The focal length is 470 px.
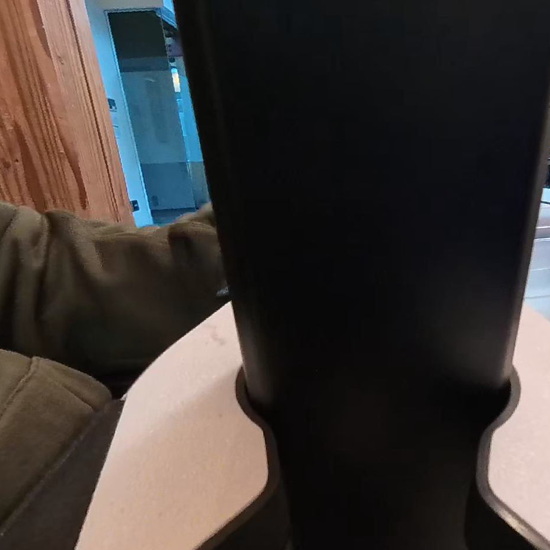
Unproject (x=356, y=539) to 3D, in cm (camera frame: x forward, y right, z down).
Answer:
(9.5, 1.8, 5.7)

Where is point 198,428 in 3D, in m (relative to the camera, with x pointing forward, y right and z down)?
(0.086, -0.012, 0.027)

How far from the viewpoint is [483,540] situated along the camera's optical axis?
0.212ft

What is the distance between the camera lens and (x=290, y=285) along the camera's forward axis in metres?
0.07

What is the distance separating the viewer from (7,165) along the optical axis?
91.3 centimetres

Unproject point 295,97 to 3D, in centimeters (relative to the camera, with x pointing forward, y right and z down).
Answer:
(6.4, 0.4, -2.2)

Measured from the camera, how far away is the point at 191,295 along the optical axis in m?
0.40

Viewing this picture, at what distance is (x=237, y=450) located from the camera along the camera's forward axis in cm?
7.9

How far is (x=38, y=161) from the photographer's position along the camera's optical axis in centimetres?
90.3

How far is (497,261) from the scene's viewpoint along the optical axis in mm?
69

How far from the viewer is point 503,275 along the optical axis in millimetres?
70

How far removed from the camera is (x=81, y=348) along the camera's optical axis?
1.344 ft
